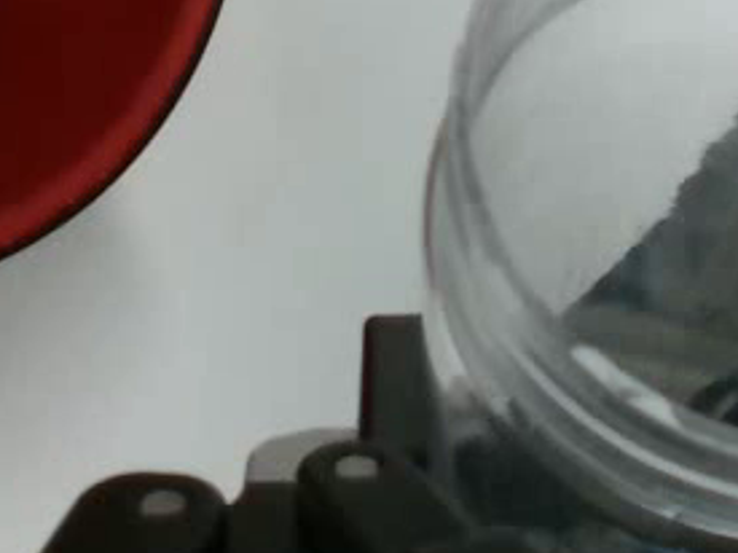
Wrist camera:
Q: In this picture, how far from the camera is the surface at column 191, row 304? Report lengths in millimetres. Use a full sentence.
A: From the viewpoint of this photo, the surface at column 191, row 304 is 387 mm away.
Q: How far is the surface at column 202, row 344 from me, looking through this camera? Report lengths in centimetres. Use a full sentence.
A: The surface at column 202, row 344 appears at a camera distance of 39.1 cm.
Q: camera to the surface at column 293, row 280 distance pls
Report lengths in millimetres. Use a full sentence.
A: From the viewpoint of this photo, the surface at column 293, row 280 is 409 mm away.
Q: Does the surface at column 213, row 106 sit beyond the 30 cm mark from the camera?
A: Yes.
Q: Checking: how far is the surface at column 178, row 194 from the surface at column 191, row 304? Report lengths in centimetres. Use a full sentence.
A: The 3D distance between the surface at column 178, row 194 and the surface at column 191, row 304 comes to 2.7 cm.
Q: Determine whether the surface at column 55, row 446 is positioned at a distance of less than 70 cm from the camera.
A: Yes.
